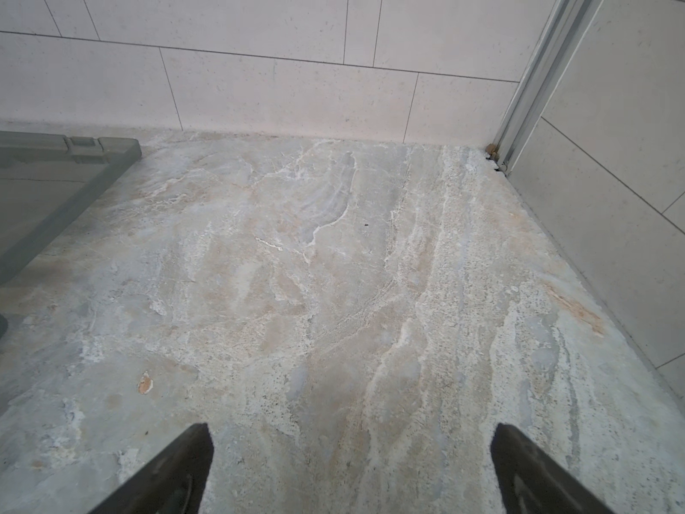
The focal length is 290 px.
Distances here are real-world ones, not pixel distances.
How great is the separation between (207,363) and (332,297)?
0.092 m

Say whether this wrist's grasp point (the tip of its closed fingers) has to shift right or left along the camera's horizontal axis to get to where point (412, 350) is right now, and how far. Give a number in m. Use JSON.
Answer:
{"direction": "right", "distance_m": 0.047}

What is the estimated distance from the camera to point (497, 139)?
1.436ft

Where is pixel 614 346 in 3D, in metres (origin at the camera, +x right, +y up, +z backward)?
(0.206, -0.063, -0.208)

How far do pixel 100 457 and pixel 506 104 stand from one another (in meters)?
0.532

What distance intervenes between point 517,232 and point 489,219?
29mm

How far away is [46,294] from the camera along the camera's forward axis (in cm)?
20.1

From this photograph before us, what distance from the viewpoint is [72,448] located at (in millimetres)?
142

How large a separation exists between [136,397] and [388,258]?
195mm

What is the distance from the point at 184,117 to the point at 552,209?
0.491 meters

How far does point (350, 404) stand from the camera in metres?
0.166

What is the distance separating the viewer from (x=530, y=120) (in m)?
0.397

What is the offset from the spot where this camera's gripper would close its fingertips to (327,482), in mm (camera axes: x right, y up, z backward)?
(-9, -51, -49)

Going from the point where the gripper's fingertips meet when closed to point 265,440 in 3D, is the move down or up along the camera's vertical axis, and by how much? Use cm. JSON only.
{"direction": "down", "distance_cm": 3.6}

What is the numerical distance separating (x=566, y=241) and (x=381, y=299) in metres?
0.277

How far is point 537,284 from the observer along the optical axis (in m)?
0.245

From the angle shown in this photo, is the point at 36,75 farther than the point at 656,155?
Yes

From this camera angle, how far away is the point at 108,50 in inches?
13.74

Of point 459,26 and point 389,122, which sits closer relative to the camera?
point 459,26

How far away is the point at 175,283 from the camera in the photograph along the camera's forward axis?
0.216 m

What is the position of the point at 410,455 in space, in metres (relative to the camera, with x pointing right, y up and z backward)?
(0.037, -0.102, -0.150)

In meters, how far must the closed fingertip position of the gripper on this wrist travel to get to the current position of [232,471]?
0.087

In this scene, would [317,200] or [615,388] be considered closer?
[615,388]

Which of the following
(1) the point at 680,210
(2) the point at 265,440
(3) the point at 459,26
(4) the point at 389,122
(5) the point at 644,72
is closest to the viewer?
(2) the point at 265,440

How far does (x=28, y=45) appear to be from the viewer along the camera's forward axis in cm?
34.2

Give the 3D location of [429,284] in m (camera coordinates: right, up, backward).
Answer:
(0.072, -0.022, -0.235)

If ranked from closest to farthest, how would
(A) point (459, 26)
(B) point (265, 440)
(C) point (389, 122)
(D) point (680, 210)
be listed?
(B) point (265, 440) < (D) point (680, 210) < (A) point (459, 26) < (C) point (389, 122)
